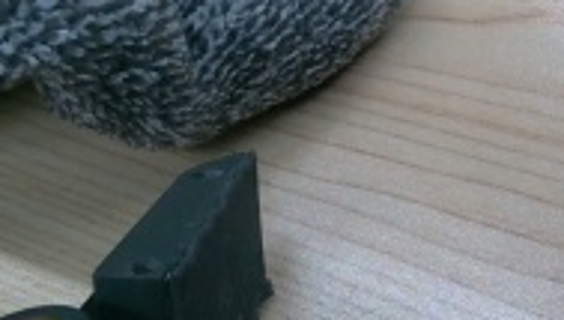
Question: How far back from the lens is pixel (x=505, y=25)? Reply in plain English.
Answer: Close to 13.0 centimetres.

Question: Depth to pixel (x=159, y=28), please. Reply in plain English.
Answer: The depth is 9.9 centimetres.

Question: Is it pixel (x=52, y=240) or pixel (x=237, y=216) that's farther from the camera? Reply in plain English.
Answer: Pixel (x=52, y=240), it's more distant.

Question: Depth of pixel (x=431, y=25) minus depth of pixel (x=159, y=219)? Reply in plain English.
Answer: About 5.5 centimetres.

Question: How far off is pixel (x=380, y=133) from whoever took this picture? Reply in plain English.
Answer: About 12.3 centimetres from the camera.

